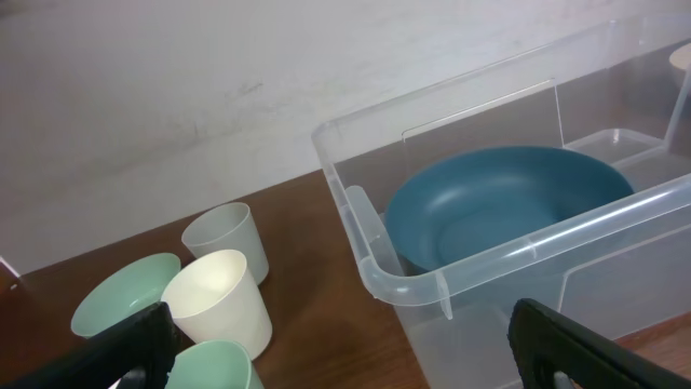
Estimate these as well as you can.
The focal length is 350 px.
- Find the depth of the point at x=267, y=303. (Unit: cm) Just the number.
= 37.3
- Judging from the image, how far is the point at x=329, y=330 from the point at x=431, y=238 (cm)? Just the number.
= 13.8
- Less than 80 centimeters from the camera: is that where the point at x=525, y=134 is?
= yep
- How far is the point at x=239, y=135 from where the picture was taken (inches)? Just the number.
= 22.7
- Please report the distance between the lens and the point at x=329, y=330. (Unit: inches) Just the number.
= 12.6
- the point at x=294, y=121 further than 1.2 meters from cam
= nope
